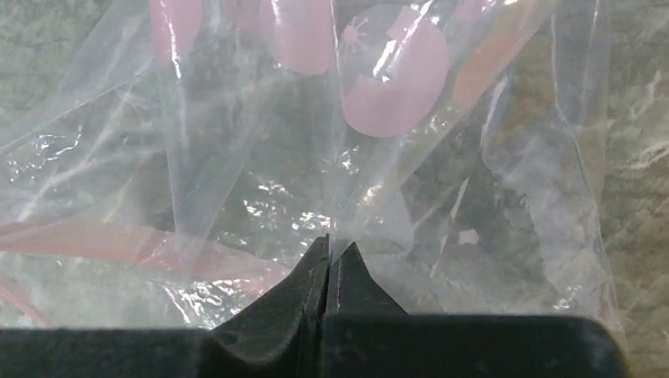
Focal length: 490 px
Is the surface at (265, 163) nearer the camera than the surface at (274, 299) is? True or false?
false
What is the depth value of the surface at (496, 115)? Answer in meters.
0.184
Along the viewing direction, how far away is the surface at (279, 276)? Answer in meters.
0.200
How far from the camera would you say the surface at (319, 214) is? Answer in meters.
0.196
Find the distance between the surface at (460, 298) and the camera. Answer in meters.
0.191
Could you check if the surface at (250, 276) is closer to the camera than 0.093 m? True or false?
false
